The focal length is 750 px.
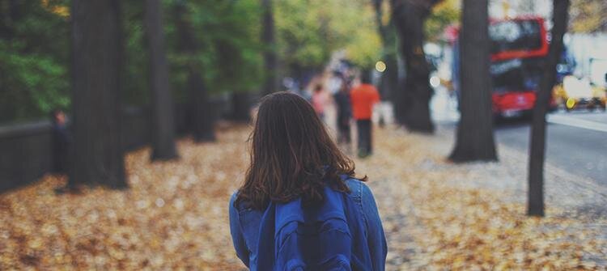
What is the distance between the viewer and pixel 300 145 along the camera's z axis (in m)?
2.85

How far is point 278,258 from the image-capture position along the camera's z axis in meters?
2.65

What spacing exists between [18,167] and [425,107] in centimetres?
1434

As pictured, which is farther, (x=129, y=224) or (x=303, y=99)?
(x=129, y=224)

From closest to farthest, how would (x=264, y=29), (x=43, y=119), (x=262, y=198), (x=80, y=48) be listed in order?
1. (x=262, y=198)
2. (x=80, y=48)
3. (x=43, y=119)
4. (x=264, y=29)

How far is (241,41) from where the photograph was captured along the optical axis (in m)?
26.7

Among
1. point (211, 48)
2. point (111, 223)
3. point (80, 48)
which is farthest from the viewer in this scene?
point (211, 48)

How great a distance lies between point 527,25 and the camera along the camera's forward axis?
1017 inches

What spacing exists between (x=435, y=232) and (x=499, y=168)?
5544mm

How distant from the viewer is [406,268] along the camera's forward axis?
7387mm

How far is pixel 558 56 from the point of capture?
26.1 feet

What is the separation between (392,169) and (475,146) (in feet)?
5.96

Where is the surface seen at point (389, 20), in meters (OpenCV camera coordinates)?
(3.30, -4.40, 28.66)

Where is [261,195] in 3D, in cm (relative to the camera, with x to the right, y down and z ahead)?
(-16, 23, 283)

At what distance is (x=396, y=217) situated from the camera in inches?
408

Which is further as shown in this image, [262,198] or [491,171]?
[491,171]

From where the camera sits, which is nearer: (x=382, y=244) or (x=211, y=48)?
(x=382, y=244)

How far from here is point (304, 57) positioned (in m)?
58.0

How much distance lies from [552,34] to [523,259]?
8.53ft

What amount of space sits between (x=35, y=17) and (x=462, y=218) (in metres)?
14.1

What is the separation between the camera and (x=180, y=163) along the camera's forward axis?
62.4 ft

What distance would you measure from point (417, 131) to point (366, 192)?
2282cm

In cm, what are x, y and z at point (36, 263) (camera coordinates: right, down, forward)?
(-271, 130, 760)
